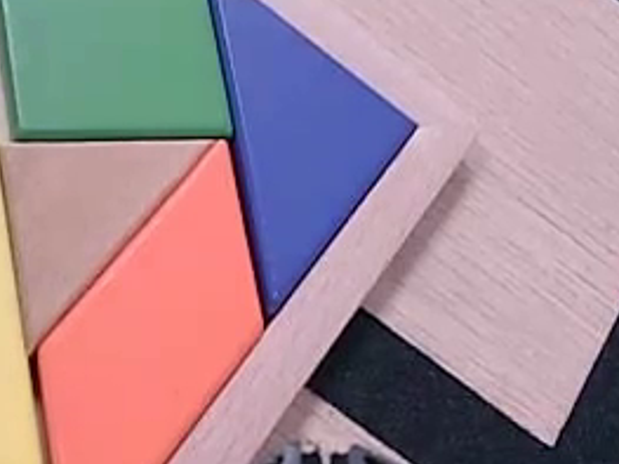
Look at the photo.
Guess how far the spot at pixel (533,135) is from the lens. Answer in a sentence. The depth is 219 millimeters.
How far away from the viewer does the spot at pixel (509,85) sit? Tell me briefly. Approximately 223 millimeters.
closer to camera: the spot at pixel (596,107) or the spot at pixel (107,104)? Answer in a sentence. The spot at pixel (107,104) sits closer.
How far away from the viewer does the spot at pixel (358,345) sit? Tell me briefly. 188 millimeters from the camera.
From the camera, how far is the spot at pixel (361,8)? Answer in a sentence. The depth is 219 millimeters.
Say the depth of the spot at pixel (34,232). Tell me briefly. 171 millimeters.
